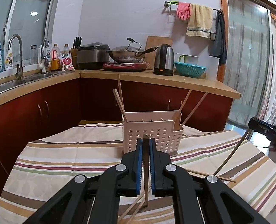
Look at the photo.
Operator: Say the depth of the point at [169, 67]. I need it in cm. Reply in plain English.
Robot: In this image, the depth of the point at [169, 67] is roughly 87 cm.
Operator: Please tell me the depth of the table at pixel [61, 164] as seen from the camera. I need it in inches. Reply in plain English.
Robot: The distance between the lens and the table at pixel [61, 164] is 13 in.
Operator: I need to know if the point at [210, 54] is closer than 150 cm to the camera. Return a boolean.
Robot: True
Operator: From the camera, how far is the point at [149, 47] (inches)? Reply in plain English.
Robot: Relative to the camera, the point at [149, 47] sits at a depth of 47 in.
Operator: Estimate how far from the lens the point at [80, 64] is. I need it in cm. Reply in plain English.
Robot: From the viewpoint of this photo, the point at [80, 64] is 101 cm away.
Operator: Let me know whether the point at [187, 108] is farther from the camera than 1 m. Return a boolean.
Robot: False
